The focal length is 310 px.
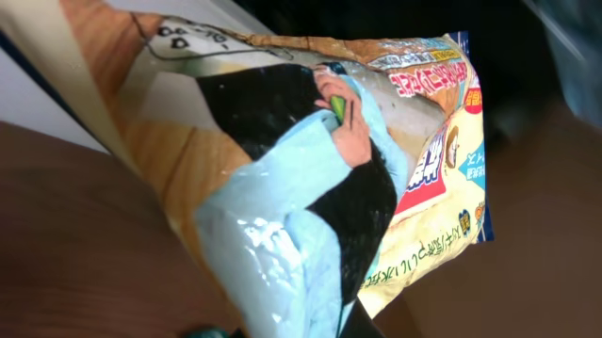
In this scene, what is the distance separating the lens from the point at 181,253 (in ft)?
1.870

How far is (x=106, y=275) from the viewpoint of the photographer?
46.0 centimetres

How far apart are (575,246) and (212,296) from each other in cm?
81.6

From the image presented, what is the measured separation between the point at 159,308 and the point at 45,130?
0.371 metres

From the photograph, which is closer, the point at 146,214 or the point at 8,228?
the point at 8,228

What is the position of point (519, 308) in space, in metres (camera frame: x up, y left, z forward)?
(-0.349, -0.547, 0.753)

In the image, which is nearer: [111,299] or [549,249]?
[111,299]

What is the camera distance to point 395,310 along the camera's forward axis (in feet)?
3.046

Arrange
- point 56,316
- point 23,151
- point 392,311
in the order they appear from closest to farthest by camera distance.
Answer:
point 56,316 → point 23,151 → point 392,311

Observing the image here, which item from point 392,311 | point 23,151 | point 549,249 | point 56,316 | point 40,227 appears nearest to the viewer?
point 56,316

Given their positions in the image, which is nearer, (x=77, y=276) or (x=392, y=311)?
(x=77, y=276)

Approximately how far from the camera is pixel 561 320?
0.694 metres

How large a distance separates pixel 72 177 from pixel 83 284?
0.641 ft

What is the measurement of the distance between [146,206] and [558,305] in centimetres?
93.8

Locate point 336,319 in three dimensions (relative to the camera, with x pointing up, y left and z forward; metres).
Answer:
(-0.031, -0.007, 0.062)

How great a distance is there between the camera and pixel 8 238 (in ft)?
1.335

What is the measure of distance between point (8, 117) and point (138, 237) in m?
0.287

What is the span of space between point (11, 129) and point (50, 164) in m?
0.082

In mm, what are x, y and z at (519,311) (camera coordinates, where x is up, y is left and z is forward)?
(-356, -546, 753)

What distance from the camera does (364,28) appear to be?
2.082 ft

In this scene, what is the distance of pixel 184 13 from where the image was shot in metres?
0.475

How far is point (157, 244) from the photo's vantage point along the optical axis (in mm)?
550

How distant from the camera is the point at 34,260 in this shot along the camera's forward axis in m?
0.411
